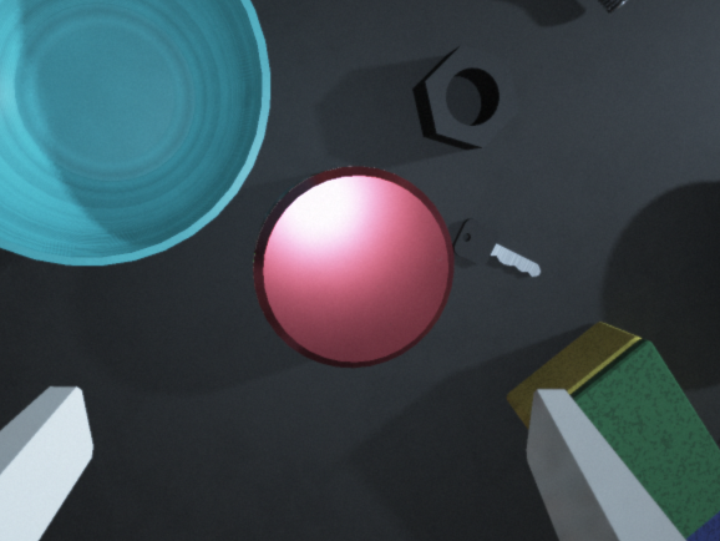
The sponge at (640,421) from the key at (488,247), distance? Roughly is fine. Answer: 105 millimeters
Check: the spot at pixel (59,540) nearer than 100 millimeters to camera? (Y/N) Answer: N
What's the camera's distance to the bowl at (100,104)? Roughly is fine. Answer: 227 millimeters
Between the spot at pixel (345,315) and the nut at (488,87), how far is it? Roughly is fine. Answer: 121 millimeters
